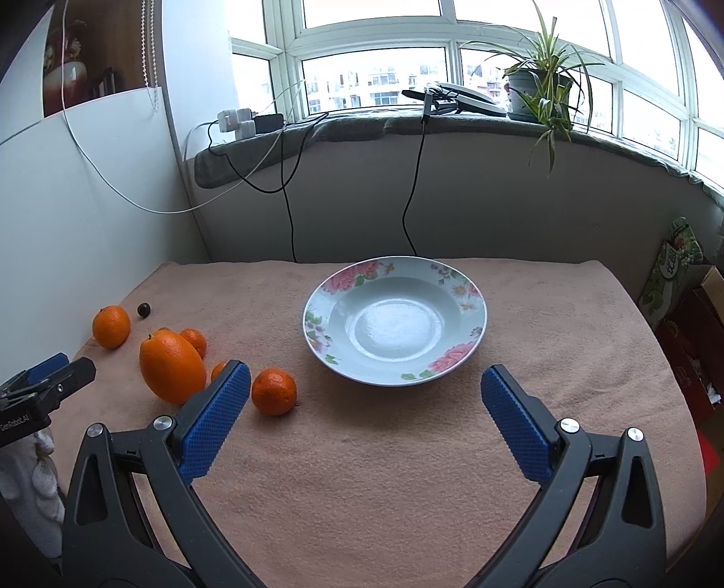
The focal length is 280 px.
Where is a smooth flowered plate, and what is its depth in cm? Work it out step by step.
Position in the image: (388, 321)
Edges: (302, 321), (486, 321)
Size in the image = 486 − 302 = 184 px
True size ≈ 17.3 cm
Distance = focal length × true size / size in the image = 280 × 17.3 / 184 = 26.3 cm
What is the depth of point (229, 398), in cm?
8.7
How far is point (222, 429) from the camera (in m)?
0.079
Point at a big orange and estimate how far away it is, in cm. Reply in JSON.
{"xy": [172, 368], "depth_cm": 19.6}
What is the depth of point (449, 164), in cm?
42.7
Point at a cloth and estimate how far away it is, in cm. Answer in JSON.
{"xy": [370, 486], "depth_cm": 15.7}
